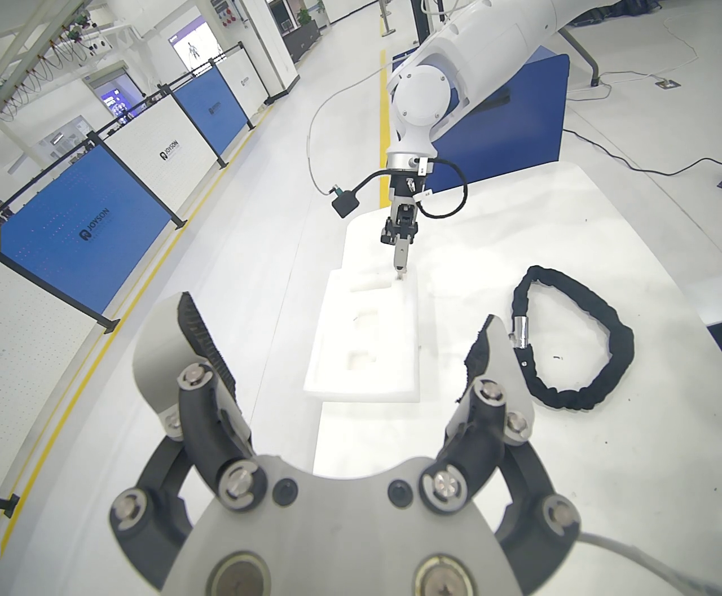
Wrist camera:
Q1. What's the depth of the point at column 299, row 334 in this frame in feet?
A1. 4.8

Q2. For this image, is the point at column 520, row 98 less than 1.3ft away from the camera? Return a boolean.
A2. False

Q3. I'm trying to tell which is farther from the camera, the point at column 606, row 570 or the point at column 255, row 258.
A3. point at column 255, row 258

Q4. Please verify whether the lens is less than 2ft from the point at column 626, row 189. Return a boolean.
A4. False

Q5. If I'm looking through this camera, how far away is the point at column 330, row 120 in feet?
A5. 11.1

